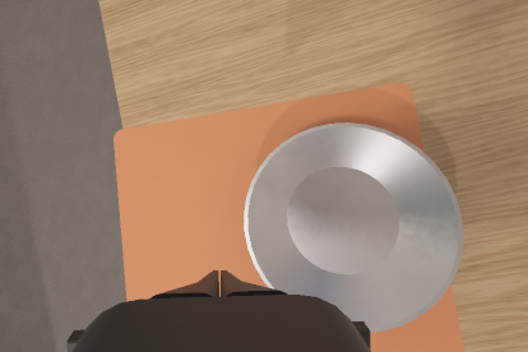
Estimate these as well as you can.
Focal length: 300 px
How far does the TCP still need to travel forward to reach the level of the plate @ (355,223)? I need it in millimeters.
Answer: Approx. 91 mm
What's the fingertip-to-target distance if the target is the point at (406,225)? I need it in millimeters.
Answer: Approx. 165 mm
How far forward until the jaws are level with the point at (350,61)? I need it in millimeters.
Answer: Approx. 117 mm
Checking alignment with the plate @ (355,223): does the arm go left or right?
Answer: Right
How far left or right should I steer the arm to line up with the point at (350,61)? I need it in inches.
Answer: Right: 4.4 in
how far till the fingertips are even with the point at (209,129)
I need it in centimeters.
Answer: Approx. 13.6 cm
